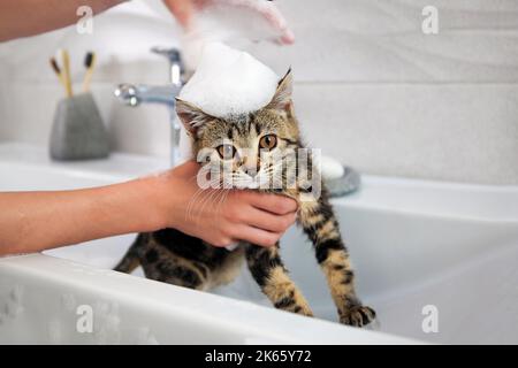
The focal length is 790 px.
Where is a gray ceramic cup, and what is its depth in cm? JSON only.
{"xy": [78, 130], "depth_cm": 126.5}
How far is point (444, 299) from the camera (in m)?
0.85
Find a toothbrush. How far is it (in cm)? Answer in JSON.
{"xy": [67, 71], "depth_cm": 130.0}
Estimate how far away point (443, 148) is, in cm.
102.1
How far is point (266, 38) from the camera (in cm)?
84.8
